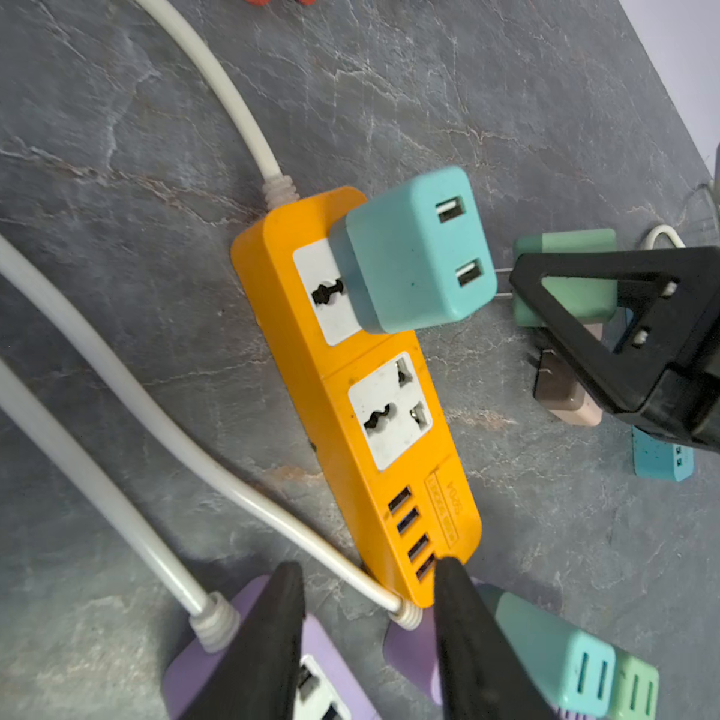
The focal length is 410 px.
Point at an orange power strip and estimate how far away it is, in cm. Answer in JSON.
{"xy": [360, 383], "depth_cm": 15.3}
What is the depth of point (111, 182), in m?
0.134
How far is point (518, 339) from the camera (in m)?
0.265
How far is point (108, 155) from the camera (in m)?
0.134
